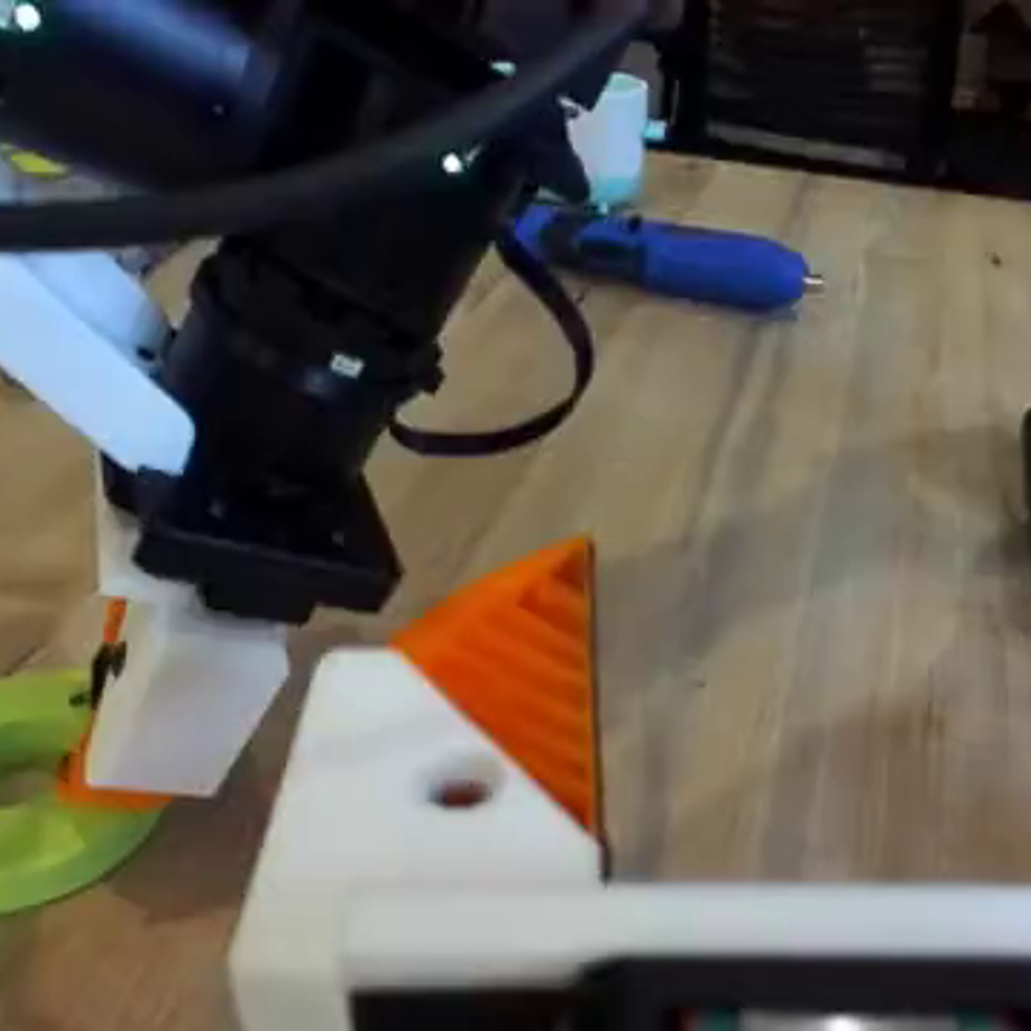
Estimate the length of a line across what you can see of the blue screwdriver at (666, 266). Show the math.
Real span ≈ 4.6 cm
Edges: (661, 294), (674, 224)
Span in pixels = √((674 - 661)² + (294 - 224)²) = 71 px
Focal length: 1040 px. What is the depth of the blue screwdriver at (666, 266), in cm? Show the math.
Depth = focal length × real span / span in pixels = 1040 × 4.6 / 71 = 67.4 cm
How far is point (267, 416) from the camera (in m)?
0.245
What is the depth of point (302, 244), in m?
0.221
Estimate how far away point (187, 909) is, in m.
0.314
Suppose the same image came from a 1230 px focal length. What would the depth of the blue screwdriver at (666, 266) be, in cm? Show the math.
Depth = focal length × real span / span in pixels = 1230 × 4.6 / 71 = 79.7 cm
